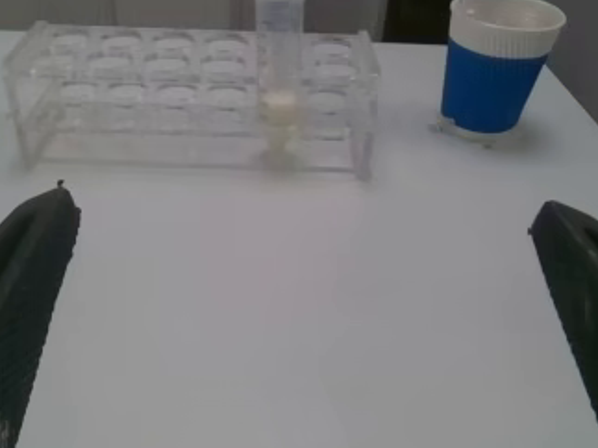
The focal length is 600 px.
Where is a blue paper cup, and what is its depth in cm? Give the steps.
Pixel: (504, 24)
Endpoints: (447, 63), (539, 71)
Apparent span = √((539 − 447)² + (71 − 63)²) = 92 px
Real span ≈ 6.2 cm
Depth = focal length × real span ÷ apparent span = 600 × 6.2 ÷ 92 = 40.4 cm
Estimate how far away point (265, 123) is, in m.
0.396
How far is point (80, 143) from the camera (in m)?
0.428
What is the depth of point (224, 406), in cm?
27.1
